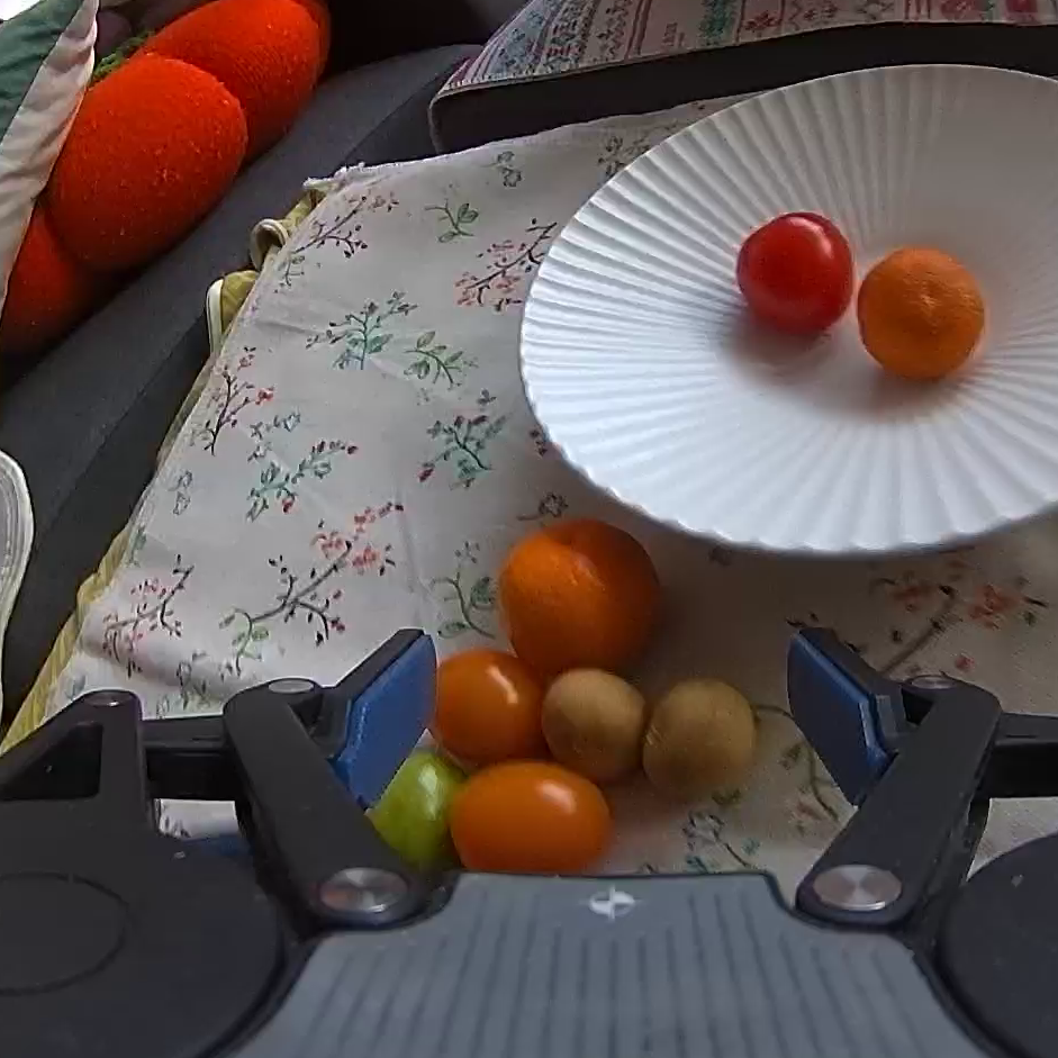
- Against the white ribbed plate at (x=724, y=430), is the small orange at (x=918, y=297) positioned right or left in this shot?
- Right
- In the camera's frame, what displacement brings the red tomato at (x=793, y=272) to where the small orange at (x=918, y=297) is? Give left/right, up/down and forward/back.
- 2.9 centimetres to the right / 1.2 centimetres down / 3.0 centimetres back
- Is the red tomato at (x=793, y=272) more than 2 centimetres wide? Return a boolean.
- True
